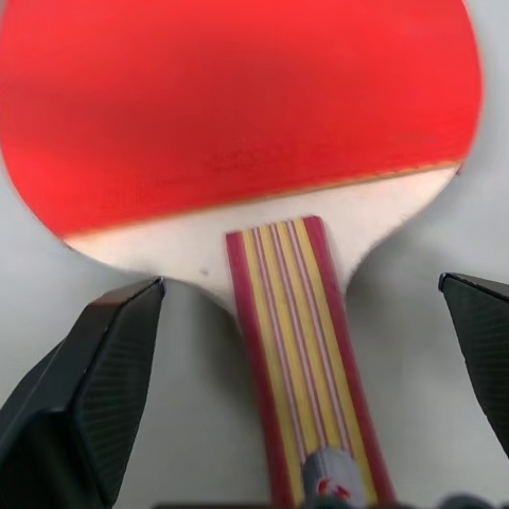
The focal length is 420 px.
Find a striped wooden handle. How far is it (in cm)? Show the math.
Position in the image: (288, 297)
Endpoints: (256, 377), (352, 358)
Span in the image = √((352 - 256)² + (377 - 358)²) = 98 px
Actual span ≈ 2.1 cm
Depth = focal length × actual span / span in the image = 420 × 2.1 / 98 = 9.0 cm
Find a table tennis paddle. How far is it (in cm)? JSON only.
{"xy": [252, 153], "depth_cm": 11.7}
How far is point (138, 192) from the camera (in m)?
0.112
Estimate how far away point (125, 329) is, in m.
0.078
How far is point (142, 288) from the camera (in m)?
0.091
